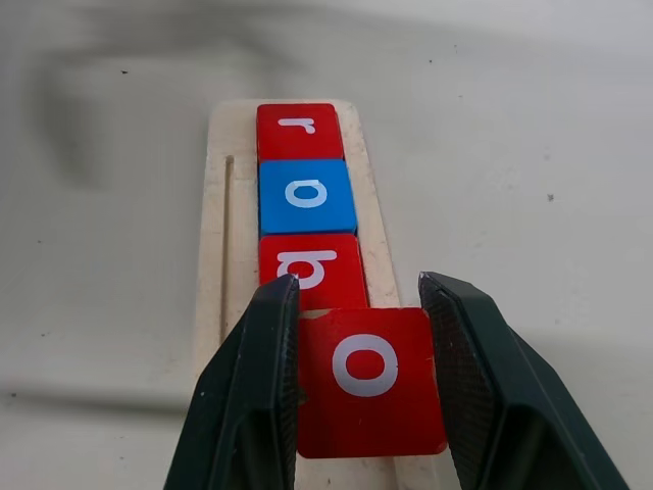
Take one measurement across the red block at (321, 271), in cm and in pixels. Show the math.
Physical span ≈ 3.0 cm
Edges: (259, 273), (362, 271)
Span in the image = sqrt((362 - 259)^2 + (273 - 271)^2) = 103 px
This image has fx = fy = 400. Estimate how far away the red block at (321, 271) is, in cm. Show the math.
Depth = focal length * physical span / span in the image = 400 * 3.0 / 103 = 11.7 cm
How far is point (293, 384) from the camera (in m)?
0.075
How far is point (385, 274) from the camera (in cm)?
12.7
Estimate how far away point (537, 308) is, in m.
0.126
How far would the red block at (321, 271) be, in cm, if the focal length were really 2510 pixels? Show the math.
Depth = focal length * physical span / span in the image = 2510 * 3.0 / 103 = 73.1 cm
